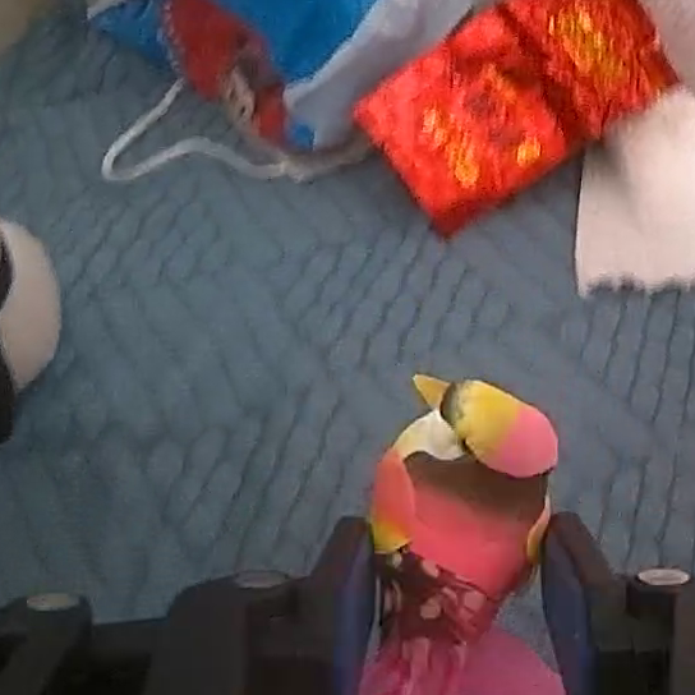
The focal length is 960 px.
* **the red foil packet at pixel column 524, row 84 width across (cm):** 5
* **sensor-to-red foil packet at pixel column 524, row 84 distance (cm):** 30
